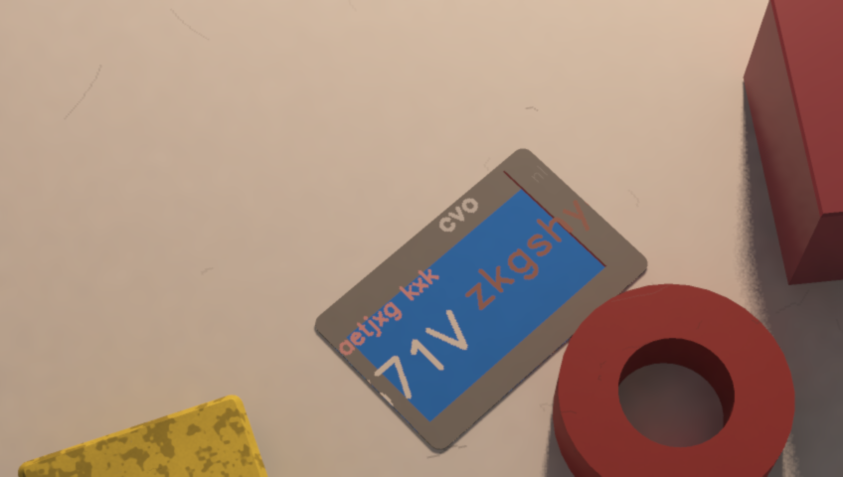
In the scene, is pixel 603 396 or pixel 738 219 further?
pixel 738 219

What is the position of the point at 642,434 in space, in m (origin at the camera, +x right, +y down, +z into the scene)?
(0.062, 0.055, 0.529)

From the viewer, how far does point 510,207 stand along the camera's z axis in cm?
55.9

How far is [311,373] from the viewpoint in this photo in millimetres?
536

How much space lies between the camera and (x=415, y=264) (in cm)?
55.0

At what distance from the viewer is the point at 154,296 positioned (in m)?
0.545

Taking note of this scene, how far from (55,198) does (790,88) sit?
0.711ft

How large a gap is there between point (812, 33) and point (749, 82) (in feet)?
0.140

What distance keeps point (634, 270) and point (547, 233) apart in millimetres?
28

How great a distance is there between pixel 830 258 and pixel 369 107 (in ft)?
0.476

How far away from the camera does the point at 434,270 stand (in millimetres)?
549

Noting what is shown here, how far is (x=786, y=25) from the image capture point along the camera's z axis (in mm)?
534

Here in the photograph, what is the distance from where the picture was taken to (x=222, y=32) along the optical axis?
58.4 centimetres

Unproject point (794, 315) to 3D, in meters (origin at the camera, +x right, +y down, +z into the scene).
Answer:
(0.108, 0.022, 0.546)

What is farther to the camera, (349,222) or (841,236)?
(349,222)

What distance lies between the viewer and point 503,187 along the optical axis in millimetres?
561
